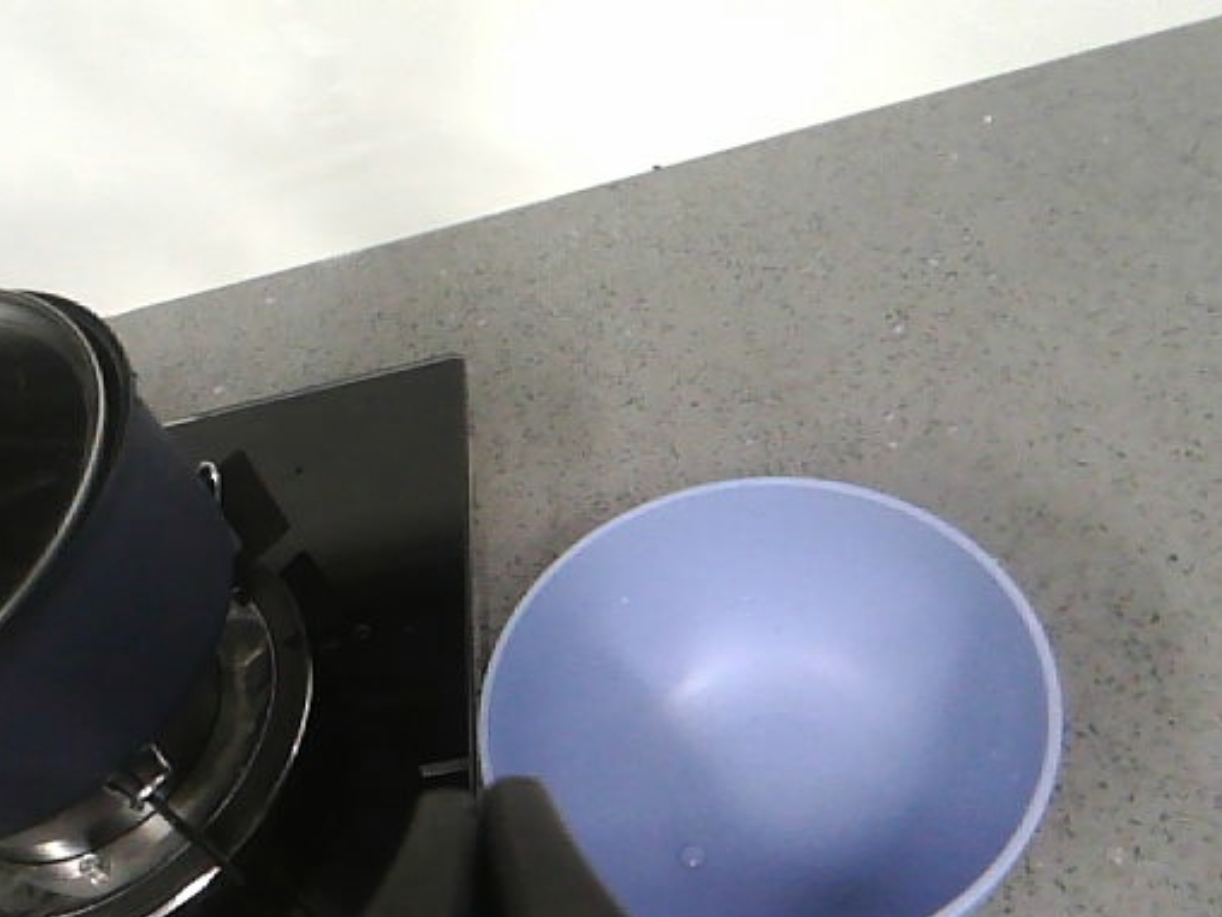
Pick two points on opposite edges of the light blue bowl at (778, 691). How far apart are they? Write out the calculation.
Actual span: about 14.9 cm
Edges: (601, 530), (977, 907)
Span in pixels = sqrt((977 - 601)^2 + (907 - 530)^2) = 532 px
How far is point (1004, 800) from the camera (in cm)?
29.0
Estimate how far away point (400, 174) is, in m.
0.585
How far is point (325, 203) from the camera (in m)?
0.593
